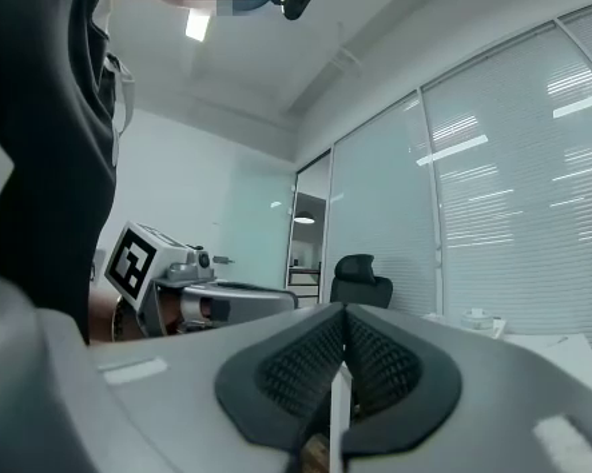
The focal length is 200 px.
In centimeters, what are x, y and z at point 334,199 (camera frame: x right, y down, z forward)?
(35.8, -34.4, 185.2)

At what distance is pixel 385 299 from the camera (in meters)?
0.955

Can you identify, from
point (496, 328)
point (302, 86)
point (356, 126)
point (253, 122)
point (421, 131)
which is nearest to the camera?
point (496, 328)

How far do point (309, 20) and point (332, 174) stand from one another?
166.8cm

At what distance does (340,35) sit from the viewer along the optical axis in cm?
146.0

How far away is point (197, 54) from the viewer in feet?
6.100

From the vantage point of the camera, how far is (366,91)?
157.7cm

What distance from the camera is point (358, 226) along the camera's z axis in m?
1.512

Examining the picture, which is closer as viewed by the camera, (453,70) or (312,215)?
(453,70)

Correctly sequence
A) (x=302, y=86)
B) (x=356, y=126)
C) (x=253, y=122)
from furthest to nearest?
(x=253, y=122) → (x=302, y=86) → (x=356, y=126)

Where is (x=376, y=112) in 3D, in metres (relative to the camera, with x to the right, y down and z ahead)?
(0.648, -1.058, 1.429)

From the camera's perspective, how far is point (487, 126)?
0.659 metres

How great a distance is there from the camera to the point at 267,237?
102.49 inches

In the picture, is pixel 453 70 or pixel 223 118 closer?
pixel 453 70

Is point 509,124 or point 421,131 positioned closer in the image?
point 509,124

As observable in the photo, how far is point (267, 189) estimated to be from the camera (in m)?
2.644

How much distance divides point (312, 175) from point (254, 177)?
75.4 cm

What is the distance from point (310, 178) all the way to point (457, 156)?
6.631 ft

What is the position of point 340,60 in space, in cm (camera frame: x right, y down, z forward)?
(40.0, -199.1, 175.8)

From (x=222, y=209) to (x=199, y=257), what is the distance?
2303 mm

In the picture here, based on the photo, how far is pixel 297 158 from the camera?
9.121 ft

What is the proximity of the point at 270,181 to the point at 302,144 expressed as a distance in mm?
694

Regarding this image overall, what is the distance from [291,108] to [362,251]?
2.577 m
